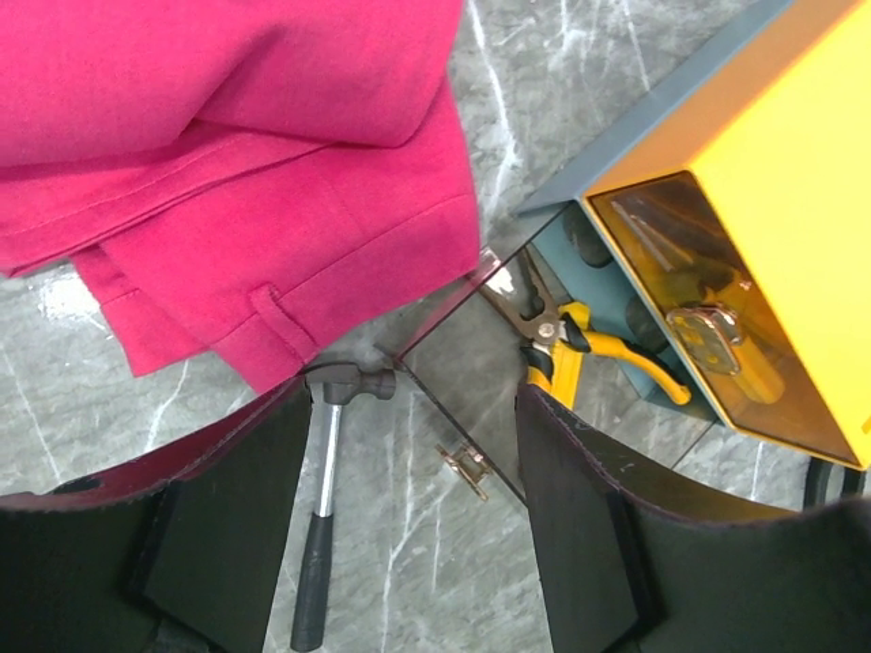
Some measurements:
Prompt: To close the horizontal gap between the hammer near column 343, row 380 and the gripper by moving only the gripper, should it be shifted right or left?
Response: left

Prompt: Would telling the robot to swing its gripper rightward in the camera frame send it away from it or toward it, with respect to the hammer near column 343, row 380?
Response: away from it

